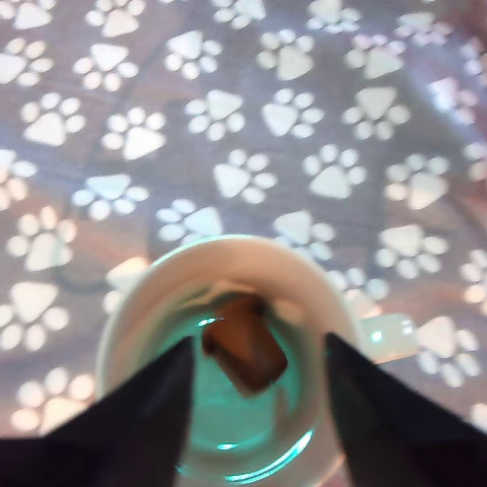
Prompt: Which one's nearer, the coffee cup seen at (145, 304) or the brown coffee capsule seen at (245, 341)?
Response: coffee cup

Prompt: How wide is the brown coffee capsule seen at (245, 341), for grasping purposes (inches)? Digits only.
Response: 1.6

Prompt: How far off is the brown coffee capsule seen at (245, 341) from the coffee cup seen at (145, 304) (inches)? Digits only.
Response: 2.2

